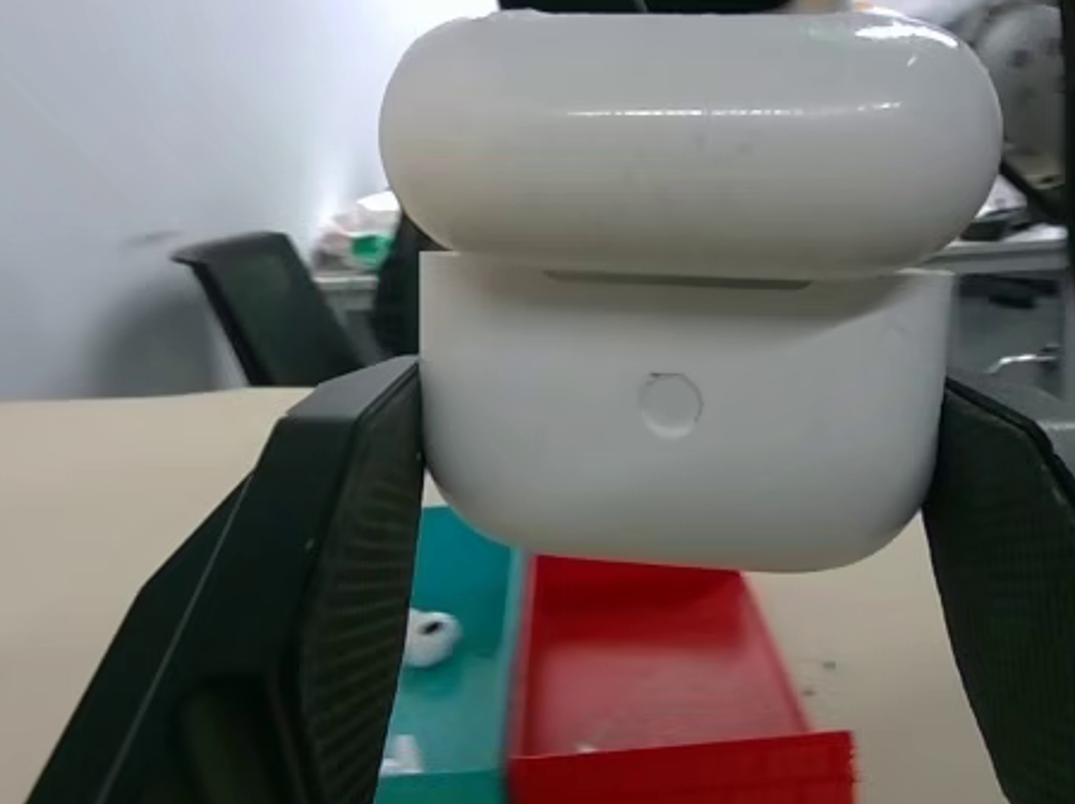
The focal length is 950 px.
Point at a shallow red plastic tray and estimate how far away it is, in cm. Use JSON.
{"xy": [671, 771], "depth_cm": 20.4}
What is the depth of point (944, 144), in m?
0.07
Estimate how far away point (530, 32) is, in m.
0.08
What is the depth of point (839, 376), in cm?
8.5
